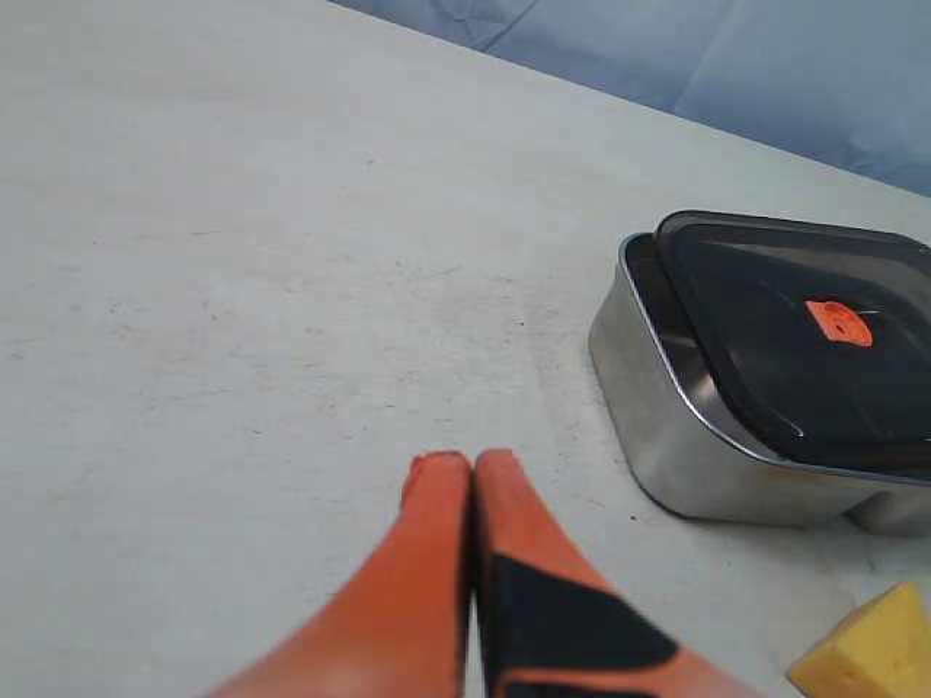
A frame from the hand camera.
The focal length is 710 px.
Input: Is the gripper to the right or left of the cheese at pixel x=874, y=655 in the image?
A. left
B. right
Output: A
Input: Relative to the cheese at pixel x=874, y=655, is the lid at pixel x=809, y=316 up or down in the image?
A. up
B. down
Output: A
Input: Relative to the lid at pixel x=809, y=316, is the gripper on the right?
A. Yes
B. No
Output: B
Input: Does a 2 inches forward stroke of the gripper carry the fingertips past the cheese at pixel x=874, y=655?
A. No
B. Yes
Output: A
